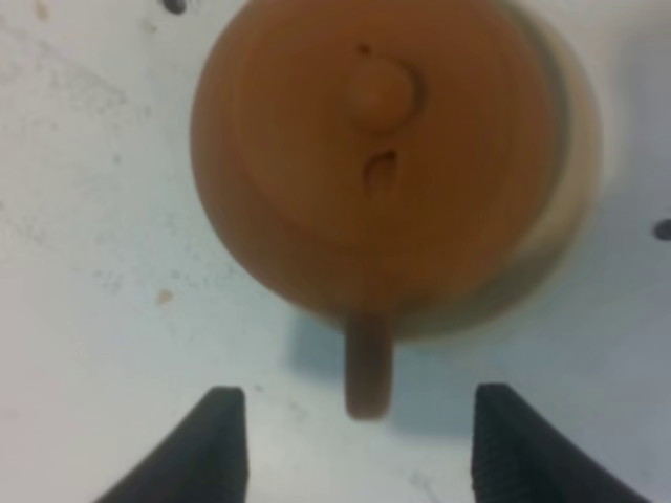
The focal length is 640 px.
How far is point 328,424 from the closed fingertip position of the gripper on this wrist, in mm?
83

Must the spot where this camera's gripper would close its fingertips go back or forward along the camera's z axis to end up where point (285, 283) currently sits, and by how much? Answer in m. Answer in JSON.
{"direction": "forward", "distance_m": 0.027}

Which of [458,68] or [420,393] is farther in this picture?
[420,393]

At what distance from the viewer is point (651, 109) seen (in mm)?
188

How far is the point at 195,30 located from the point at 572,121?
4.75 inches

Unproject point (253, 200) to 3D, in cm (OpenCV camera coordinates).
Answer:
(-1.8, -1.1, 13.8)

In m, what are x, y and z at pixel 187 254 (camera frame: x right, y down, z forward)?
(-0.049, 0.000, 0.207)

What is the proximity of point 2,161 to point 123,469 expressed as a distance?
10.9 cm

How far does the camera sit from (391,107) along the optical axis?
124mm

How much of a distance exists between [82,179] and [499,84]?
5.58 inches

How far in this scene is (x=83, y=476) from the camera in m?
0.21

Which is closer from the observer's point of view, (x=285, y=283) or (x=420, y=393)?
(x=285, y=283)

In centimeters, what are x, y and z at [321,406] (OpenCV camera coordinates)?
(-0.5, 4.8, 20.0)

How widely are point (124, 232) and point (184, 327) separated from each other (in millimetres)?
37

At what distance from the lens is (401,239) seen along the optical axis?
131mm

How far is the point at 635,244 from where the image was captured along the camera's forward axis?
0.618ft

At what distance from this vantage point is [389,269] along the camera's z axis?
0.13 metres

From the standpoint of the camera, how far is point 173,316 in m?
0.21

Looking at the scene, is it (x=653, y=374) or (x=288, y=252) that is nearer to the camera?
(x=288, y=252)

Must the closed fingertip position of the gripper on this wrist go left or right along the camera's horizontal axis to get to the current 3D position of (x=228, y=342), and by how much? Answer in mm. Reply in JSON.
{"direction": "left", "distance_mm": 38}

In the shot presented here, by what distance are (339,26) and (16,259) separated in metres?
0.14

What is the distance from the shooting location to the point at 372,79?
0.12m

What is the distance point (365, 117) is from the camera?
125mm

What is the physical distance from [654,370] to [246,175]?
0.13 meters

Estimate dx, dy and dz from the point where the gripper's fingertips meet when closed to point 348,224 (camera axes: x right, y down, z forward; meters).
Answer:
(0.000, -0.036, 0.011)
